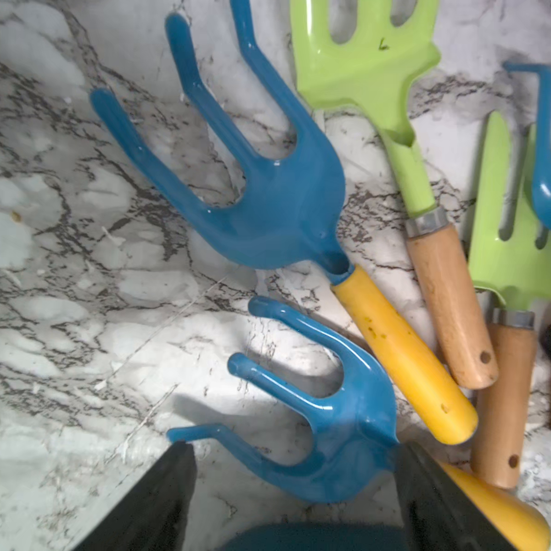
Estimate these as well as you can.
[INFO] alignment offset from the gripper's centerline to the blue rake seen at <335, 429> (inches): right: 0.9 and down: 1.5
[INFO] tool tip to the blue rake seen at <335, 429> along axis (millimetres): 39
